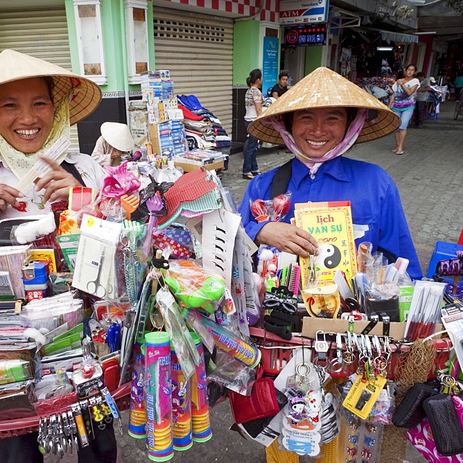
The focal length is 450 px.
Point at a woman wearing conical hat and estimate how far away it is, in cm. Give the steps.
Pixel: (325, 167)
Edges: (296, 84), (412, 277)
Apparent span = sqrt((412 - 296)**2 + (277 - 84)**2) = 225 px
True span ~ 66.6 cm
Distance = focal length * true span / apparent span = 450 * 66.6 / 225 = 133.2 cm
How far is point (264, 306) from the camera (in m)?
1.00
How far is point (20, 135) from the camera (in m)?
1.24
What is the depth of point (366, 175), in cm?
133.2
